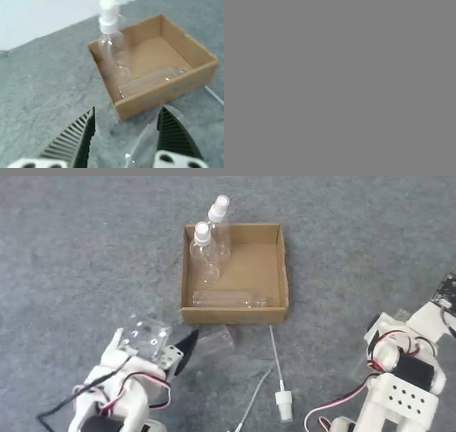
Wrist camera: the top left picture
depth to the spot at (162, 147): 8.2 cm
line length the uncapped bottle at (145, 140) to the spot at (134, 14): 39.4 cm
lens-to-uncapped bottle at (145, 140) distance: 23.8 cm
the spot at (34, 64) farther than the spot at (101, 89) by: 9.0 cm
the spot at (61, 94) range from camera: 33.4 cm
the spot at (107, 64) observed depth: 35.4 cm
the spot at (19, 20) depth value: 45.7 cm
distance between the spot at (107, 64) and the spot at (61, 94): 11.9 cm
